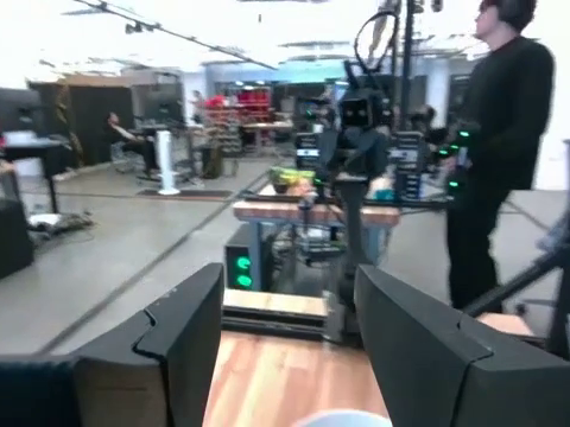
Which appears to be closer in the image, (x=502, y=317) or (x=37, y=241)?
(x=502, y=317)

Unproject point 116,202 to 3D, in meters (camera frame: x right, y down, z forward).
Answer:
(-2.309, -0.154, 5.139)

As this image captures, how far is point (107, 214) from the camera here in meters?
4.83

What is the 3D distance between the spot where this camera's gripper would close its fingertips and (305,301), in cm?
85.5

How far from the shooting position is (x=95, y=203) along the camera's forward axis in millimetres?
5010

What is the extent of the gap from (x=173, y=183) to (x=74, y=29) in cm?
243.5

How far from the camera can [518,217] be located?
436.3cm

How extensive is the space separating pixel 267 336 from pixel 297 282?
1968 mm

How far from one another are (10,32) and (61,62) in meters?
0.64

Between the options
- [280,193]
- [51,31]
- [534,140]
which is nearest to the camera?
[534,140]

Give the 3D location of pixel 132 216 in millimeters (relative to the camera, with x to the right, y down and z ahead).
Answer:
(-1918, 39, 4713)

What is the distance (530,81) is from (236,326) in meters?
1.50

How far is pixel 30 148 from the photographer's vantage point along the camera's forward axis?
3.74 metres

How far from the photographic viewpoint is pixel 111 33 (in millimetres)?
5177

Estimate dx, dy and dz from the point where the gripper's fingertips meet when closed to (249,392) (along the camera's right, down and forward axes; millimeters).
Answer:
(-65, 291, 551)

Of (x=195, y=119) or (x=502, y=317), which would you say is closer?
(x=502, y=317)

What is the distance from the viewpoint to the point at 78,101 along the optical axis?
5186mm

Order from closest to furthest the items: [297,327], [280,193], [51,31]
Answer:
[297,327], [280,193], [51,31]

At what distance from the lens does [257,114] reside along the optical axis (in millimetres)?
5731

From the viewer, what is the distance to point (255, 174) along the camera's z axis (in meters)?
6.03

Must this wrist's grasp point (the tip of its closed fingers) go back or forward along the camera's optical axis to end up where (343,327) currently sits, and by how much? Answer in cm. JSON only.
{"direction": "forward", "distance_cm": 68.4}

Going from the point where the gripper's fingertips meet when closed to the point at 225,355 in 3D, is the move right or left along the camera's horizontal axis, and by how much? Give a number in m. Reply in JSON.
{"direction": "left", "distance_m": 0.124}

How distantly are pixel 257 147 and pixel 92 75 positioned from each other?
2544mm

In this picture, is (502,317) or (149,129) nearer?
(502,317)

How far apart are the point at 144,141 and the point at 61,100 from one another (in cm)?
120.0

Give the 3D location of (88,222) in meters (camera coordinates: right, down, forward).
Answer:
(-2.241, 0.102, 4.239)

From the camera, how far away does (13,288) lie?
9.380 ft
